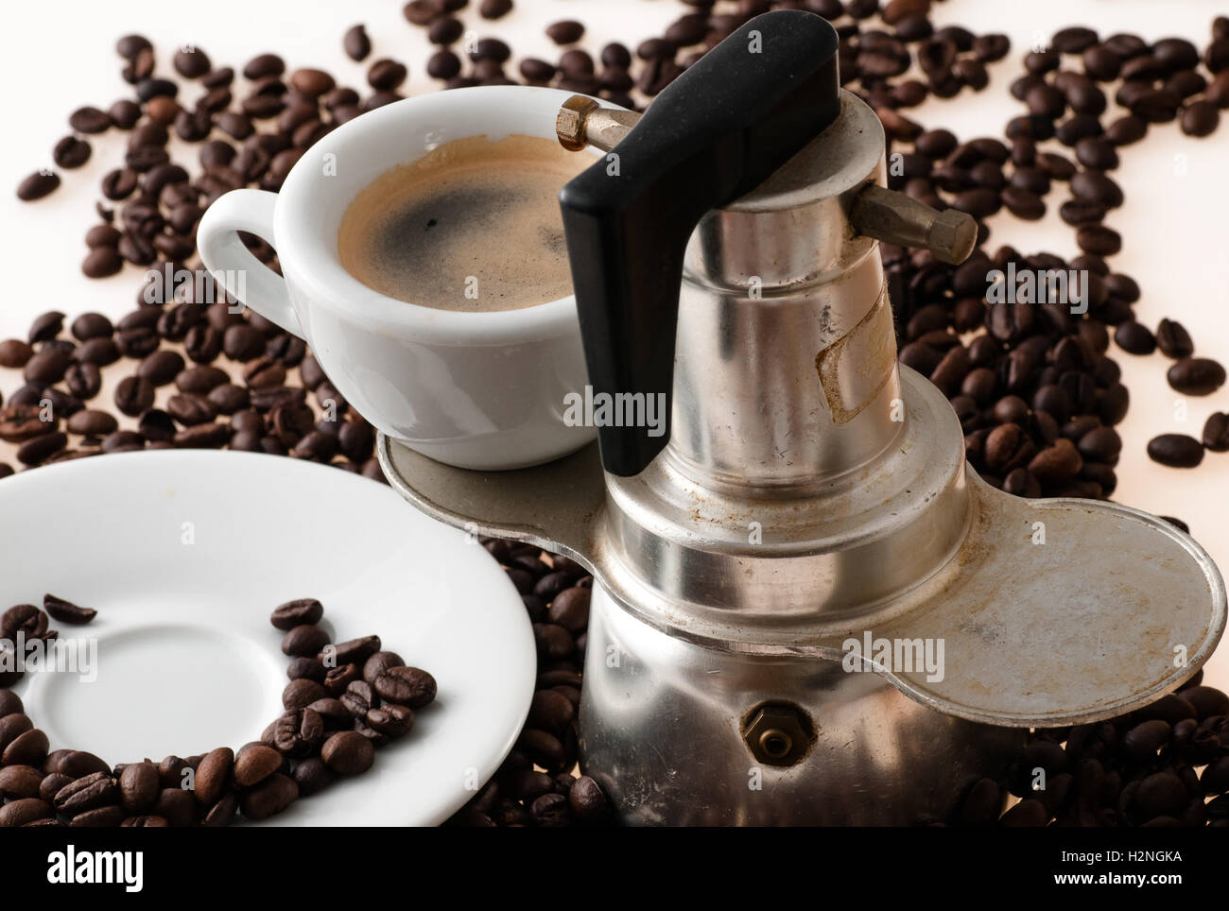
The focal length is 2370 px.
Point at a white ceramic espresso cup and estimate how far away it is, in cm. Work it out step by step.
Position in the image: (404, 340)
Opposite edges: (303, 156), (536, 462)
Span in the image = √((536 − 303)² + (462 − 156)²) = 385 px
Actual span ≈ 6.9 cm
Distance from the camera = focal length × actual span / span in the image = 2370 × 6.9 / 385 = 42.5 cm
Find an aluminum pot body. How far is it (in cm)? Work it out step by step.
Position in the image: (713, 764)
Opposite edges: (580, 709), (1004, 767)
Span in the image = √((1004 − 580)² + (767 − 709)²) = 428 px
Actual span ≈ 8.0 cm
Distance from the camera = focal length × actual span / span in the image = 2370 × 8.0 / 428 = 44.3 cm
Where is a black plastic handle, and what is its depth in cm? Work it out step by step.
Position in the image: (674, 197)
Opposite edges: (603, 463), (787, 10)
Span in the image = √((787 − 603)² + (463 − 10)²) = 489 px
Actual span ≈ 7.6 cm
Distance from the camera = focal length × actual span / span in the image = 2370 × 7.6 / 489 = 36.8 cm
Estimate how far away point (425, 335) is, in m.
0.411
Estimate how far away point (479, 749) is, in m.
0.460
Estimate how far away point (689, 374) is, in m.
0.400
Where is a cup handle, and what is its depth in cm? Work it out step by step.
Position in the image: (241, 257)
Opposite edges: (221, 197), (302, 337)
Span in the image = √((302 − 221)² + (337 − 197)²) = 162 px
Actual span ≈ 3.1 cm
Distance from the camera = focal length × actual span / span in the image = 2370 × 3.1 / 162 = 45.4 cm
